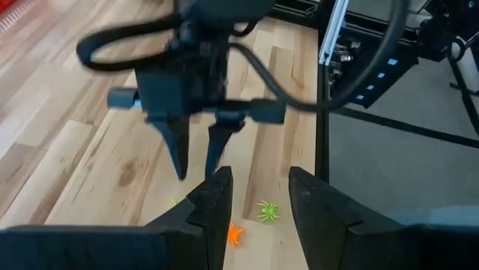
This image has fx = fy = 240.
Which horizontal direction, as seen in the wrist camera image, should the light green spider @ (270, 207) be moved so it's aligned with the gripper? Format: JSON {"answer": "left"}
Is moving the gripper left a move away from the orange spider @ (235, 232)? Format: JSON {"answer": false}
